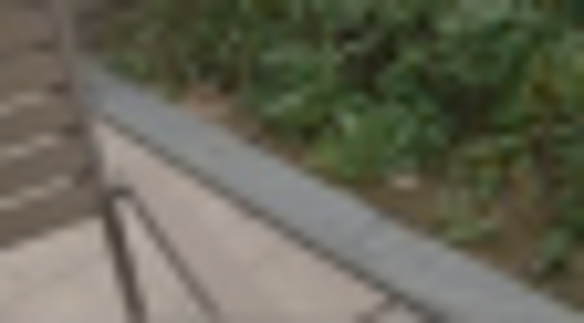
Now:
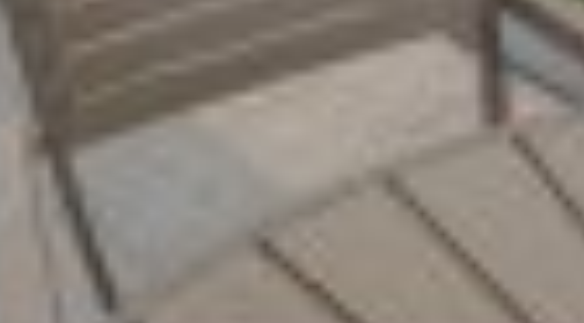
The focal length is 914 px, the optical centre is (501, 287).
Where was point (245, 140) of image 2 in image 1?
[22, 317]
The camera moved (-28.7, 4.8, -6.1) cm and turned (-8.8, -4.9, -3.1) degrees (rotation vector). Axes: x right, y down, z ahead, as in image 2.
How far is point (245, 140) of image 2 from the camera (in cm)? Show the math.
In image 1: (22, 317)
Lens distortion: too large to triangulate
Estimated depth ~ 174.7 cm
